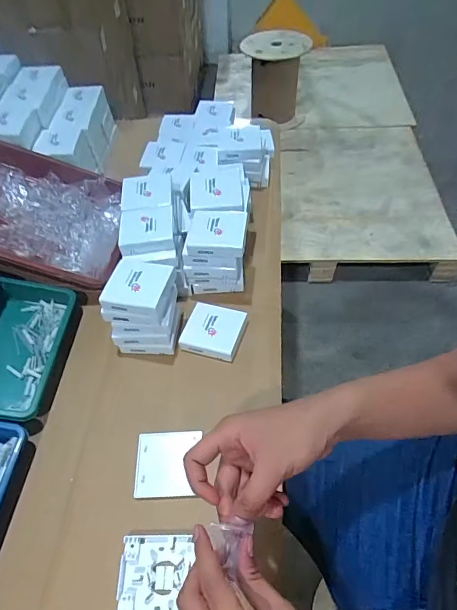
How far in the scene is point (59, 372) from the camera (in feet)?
1.968

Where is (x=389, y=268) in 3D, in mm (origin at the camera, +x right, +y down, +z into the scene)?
(667, -132, 1718)

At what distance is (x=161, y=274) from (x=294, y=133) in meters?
1.890

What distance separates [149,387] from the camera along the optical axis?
593 mm

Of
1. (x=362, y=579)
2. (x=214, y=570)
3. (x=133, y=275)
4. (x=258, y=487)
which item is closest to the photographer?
(x=214, y=570)

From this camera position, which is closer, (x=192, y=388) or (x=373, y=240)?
(x=192, y=388)

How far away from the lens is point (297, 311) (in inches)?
69.46

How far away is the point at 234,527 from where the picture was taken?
29.9 cm

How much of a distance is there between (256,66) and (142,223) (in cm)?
171.3

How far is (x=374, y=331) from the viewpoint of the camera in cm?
151.4

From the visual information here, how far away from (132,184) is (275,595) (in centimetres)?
63.6

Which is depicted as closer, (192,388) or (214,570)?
(214,570)

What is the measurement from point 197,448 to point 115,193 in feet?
2.033

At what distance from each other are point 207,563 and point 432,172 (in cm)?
214.5

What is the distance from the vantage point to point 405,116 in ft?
7.914

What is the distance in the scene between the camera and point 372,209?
193.3 cm

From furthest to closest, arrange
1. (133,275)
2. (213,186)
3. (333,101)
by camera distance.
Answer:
(333,101) > (213,186) > (133,275)

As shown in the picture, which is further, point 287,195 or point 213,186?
point 287,195

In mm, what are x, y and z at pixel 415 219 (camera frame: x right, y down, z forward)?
(855, -367, 1940)

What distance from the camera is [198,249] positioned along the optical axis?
2.045 feet

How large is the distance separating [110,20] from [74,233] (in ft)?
4.413

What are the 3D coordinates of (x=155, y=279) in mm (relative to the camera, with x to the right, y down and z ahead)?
(-104, -30, 575)

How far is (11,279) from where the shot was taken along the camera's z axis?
25.58 inches
